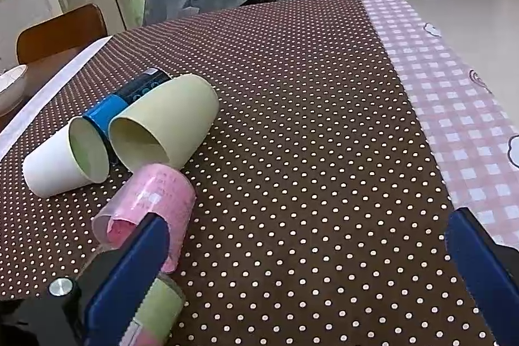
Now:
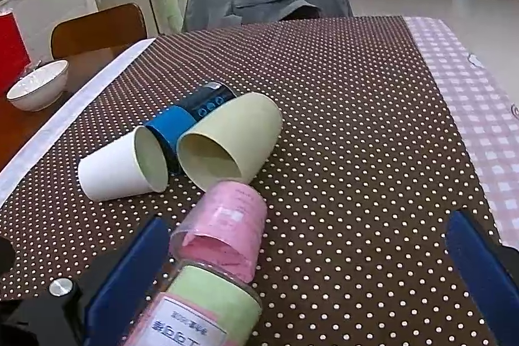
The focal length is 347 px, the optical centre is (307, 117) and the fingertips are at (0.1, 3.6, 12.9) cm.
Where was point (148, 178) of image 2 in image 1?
[86, 169]
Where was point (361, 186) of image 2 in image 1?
[300, 163]
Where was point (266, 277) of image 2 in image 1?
[194, 264]
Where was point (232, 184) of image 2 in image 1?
[155, 166]
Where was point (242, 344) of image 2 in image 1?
[159, 336]
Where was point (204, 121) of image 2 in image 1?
[133, 105]
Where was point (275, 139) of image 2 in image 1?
[211, 121]
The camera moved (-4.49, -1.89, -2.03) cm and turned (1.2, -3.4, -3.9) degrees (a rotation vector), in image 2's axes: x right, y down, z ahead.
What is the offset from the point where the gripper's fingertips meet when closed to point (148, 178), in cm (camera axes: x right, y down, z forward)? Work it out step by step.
In image 1: (86, 169)
Lens distortion: too large to triangulate
Estimated depth: about 33.1 cm
Right of the camera: about -16.5 cm
Down from the camera: about 6.4 cm
Offset = (right, down, depth) - fingertips = (-16.5, 6.4, 33.1) - (0.1, 3.6, 12.9) = (-16.6, 2.8, 20.2) cm
Would closing now pinch that exact spot? no
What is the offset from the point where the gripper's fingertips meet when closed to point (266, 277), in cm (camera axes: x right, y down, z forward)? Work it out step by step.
In image 1: (194, 264)
Lens distortion: too large to triangulate
Estimated depth: about 26.0 cm
Right of the camera: about -3.3 cm
Down from the camera: about 13.1 cm
Offset = (right, down, depth) - fingertips = (-3.3, 13.1, 26.0) - (0.1, 3.6, 12.9) = (-3.4, 9.5, 13.1) cm
Would closing now pinch that exact spot? no
